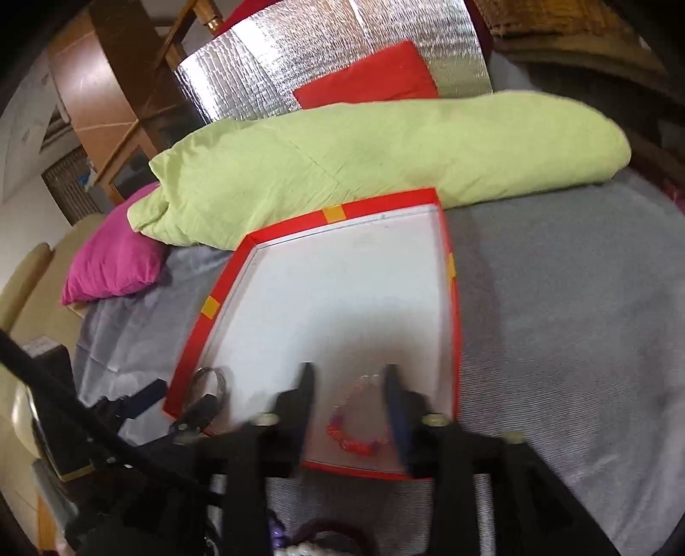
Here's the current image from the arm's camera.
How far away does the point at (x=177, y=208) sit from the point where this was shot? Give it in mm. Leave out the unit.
337
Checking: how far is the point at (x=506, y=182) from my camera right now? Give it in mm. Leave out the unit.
233
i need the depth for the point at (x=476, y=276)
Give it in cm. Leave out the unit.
20.3
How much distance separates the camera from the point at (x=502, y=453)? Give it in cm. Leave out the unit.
6.1
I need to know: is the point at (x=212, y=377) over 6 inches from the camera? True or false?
True.
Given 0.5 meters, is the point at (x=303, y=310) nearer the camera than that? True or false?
True.
